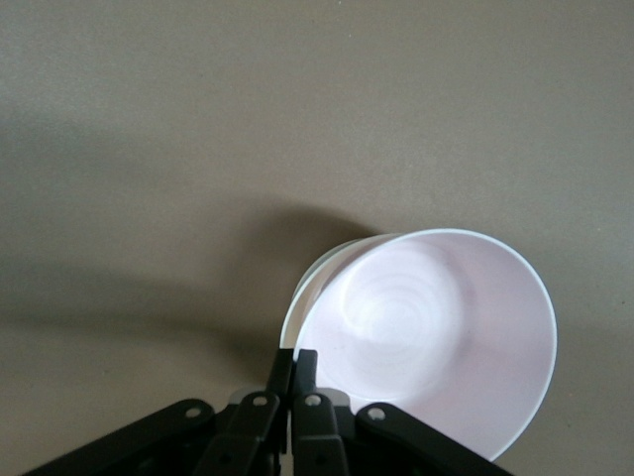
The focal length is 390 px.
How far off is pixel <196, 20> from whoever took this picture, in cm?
19.3
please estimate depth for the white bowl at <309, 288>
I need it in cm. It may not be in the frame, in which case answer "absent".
19.0
